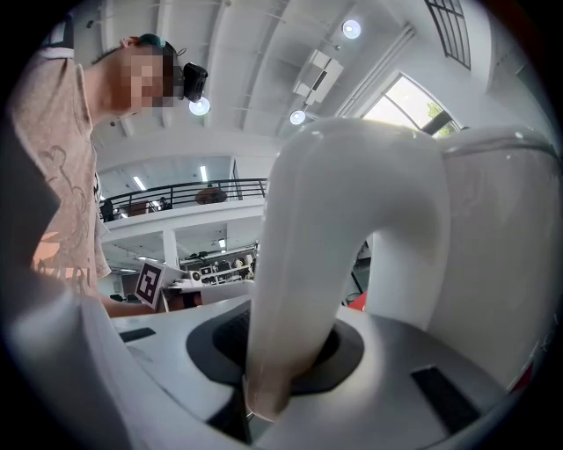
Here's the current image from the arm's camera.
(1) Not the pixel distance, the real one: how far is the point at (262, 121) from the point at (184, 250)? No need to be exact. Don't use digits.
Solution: seventeen feet
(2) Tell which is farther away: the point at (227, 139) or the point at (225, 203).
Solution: the point at (227, 139)
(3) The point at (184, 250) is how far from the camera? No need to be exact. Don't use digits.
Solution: thirteen feet
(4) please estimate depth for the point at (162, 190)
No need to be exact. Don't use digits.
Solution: nine feet
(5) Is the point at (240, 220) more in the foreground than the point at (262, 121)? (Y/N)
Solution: Y
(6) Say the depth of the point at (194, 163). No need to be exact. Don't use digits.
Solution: fourteen feet
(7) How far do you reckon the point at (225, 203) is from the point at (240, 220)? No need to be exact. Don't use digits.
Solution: two feet
